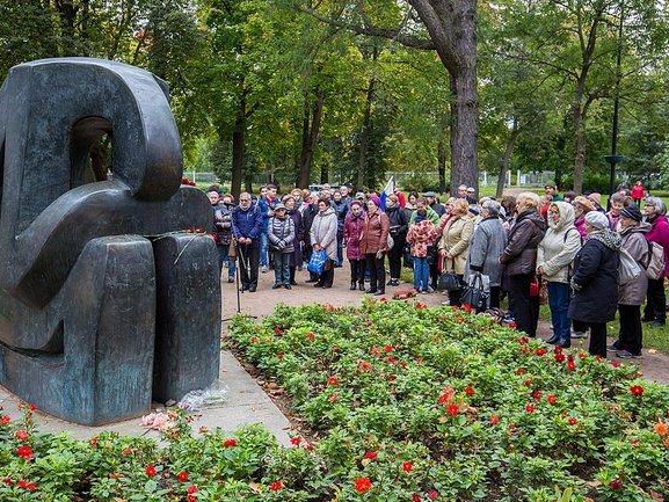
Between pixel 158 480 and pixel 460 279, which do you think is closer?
pixel 158 480

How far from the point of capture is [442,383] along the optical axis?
626 cm

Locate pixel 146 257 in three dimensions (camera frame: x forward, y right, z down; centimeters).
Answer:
(552, -159, 6)

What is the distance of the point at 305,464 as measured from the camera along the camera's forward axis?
4.18 meters

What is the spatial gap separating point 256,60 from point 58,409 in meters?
23.7

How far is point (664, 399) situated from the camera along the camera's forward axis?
5.66 meters

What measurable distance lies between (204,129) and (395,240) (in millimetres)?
17537

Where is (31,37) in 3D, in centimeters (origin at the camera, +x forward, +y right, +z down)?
(2073, -969, -683)

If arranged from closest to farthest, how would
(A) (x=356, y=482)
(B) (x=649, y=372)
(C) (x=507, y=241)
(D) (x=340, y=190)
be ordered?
(A) (x=356, y=482) < (B) (x=649, y=372) < (C) (x=507, y=241) < (D) (x=340, y=190)

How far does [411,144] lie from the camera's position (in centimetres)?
3035

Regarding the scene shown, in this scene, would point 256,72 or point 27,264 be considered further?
point 256,72

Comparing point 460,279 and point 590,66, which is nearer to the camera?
point 460,279

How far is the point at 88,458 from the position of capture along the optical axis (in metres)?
4.09

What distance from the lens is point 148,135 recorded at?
5.41 m

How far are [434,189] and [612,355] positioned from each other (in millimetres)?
45099

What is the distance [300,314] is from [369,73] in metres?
15.8

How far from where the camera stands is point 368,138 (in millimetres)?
36137

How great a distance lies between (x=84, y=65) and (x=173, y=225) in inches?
63.1

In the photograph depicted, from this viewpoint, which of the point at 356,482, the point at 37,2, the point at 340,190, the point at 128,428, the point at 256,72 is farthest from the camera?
the point at 256,72

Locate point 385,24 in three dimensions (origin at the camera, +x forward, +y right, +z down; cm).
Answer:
(2345, 179, -797)

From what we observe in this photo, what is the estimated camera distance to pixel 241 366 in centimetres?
734

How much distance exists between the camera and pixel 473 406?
5.67 m

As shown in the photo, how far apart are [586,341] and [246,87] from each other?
22.2m
